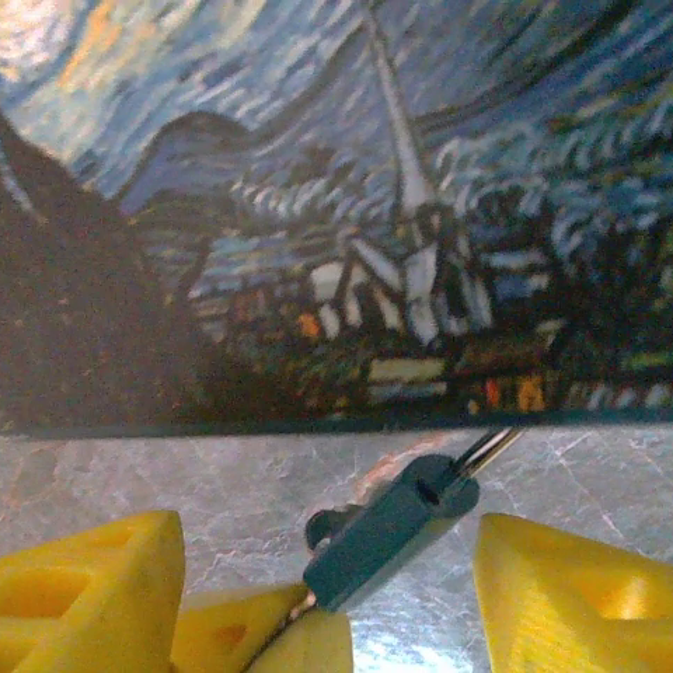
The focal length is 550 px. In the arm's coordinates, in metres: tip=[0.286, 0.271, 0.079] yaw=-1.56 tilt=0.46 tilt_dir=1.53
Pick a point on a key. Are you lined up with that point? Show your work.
Key: pixel (306, 604)
Spot straight below the gripper: (331, 538)
Offset right in the image: about -0.002 m
Offset up in the image: about -0.011 m
Image right, in the arm's axes = (cos(yaw), sin(yaw)) = (cos(-1.56), sin(-1.56)) = (0.011, -1.000)
Image up, in the arm's axes = (-sin(yaw), cos(yaw)) = (1.000, 0.011)
Move = offset right * image right + offset up * image up = -0.002 * (0.011, -1.000) + (-0.011) * (1.000, 0.011) = (-0.011, 0.002) m
Target = tip + move = (0.286, 0.271) + (-0.011, 0.002) = (0.275, 0.273) m
Length of the move = sqrt((-0.011)^2 + 0.002^2) = 0.011 m
Lined up (within 0.02 m)? 0.011 < 0.02, so yes
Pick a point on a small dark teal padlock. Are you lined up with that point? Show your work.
Small dark teal padlock: pixel (393, 530)
Spot straight below the gripper: (331, 538)
Offset right in the image: about 0.011 m
Offset up in the image: about 0.010 m
Image right, in the arm's axes = (cos(yaw), sin(yaw)) = (cos(-1.56), sin(-1.56)) = (0.011, -1.000)
Image up, in the arm's axes = (-sin(yaw), cos(yaw)) = (1.000, 0.011)
Move = offset right * image right + offset up * image up = 0.011 * (0.011, -1.000) + 0.010 * (1.000, 0.011) = (0.010, -0.011) m
Target = tip + move = (0.286, 0.271) + (0.010, -0.011) = (0.296, 0.260) m
Length of the move = sqrt(0.010^2 + (-0.011)^2) = 0.015 m
Lined up (within 0.02 m)? 0.015 < 0.02, so yes
